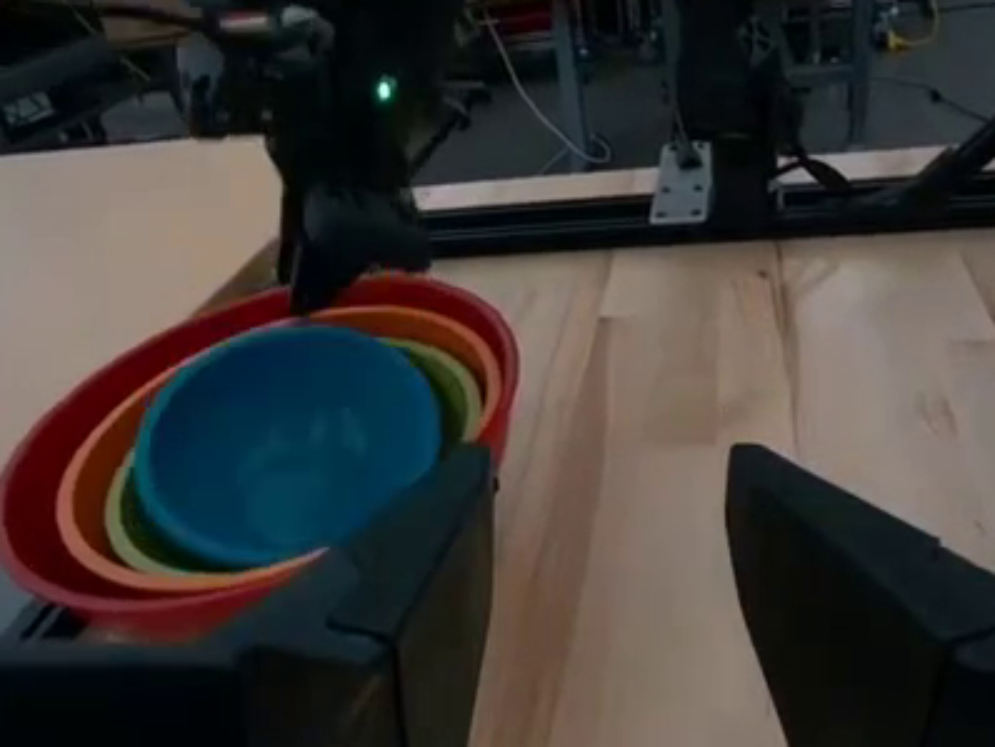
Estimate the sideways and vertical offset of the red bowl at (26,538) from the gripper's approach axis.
The sideways and vertical offset from the gripper's axis to the red bowl at (26,538) is 24.9 cm to the left and 14.9 cm down.
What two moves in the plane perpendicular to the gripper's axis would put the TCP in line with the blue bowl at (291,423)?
Shift 16.1 cm to the left and 14.3 cm down.
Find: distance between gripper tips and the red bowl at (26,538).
35.9 cm, roughly.
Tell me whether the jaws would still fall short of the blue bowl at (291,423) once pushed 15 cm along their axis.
Yes.
